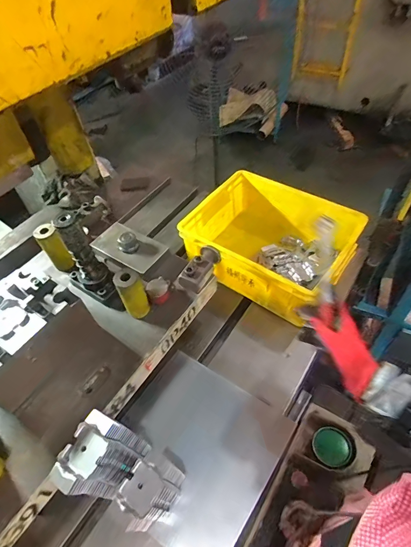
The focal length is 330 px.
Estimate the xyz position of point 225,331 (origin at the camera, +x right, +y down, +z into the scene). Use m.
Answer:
(0.044, 0.127, 0.719)

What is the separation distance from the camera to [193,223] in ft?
2.54

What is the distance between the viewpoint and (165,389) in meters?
0.65

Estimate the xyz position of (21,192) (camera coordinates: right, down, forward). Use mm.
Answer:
(-639, -281, 1146)

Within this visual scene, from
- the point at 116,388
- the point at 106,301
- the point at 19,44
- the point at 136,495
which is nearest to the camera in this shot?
the point at 19,44

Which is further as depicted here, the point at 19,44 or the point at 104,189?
the point at 104,189

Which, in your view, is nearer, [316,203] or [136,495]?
[136,495]

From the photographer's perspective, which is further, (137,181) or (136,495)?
(137,181)

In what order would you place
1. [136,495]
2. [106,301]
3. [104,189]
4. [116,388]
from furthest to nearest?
1. [104,189]
2. [106,301]
3. [116,388]
4. [136,495]

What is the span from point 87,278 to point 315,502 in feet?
1.93

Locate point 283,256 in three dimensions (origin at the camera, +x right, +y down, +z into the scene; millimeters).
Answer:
(188, -42, 793)

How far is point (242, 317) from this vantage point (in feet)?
2.35

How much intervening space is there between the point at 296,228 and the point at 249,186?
0.16 metres

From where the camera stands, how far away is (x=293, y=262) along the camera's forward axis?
2.473 ft

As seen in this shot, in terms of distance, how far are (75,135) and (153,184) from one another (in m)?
0.75

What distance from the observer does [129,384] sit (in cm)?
53.0

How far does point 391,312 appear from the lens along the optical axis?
1.02 metres

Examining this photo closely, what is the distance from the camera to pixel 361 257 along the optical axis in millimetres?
812

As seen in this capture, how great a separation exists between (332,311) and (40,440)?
464mm

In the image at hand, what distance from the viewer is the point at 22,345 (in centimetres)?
47.3

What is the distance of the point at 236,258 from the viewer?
0.67 metres

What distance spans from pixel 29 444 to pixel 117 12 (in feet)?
1.74

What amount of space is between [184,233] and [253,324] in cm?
25.2
